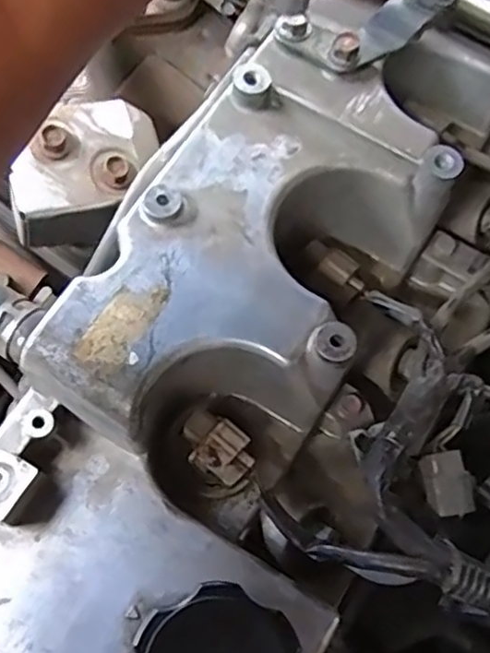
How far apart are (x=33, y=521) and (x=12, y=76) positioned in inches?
7.19

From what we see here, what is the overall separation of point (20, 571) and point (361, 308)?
0.212m

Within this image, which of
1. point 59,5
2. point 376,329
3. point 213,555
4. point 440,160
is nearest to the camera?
point 59,5

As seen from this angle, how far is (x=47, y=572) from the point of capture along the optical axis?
0.256 m

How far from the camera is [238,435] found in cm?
28.3

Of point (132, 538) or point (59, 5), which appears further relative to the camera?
point (132, 538)

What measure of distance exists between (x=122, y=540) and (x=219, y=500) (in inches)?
2.04

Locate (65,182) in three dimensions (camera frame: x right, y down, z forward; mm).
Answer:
(-91, -72, 321)

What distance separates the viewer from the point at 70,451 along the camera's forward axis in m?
0.278

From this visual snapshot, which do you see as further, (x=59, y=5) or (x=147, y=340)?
(x=147, y=340)

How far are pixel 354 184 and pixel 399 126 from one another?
0.033 metres

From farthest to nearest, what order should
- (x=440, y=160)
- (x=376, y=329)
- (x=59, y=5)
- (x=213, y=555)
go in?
(x=376, y=329), (x=440, y=160), (x=213, y=555), (x=59, y=5)

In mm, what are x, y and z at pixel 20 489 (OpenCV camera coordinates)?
(-96, 70, 257)

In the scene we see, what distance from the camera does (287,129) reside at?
1.022 ft

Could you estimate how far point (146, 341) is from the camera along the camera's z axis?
0.262 metres

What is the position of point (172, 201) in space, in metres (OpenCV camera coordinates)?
(-0.033, -0.055, 0.285)

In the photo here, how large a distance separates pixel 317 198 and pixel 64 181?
12.8 centimetres

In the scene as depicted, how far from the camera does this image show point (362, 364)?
0.334 meters

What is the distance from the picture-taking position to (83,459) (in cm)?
27.7

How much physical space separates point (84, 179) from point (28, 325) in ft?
0.310

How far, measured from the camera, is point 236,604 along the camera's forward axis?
0.773ft

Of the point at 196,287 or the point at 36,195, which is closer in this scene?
the point at 196,287

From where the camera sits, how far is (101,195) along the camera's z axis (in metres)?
0.325
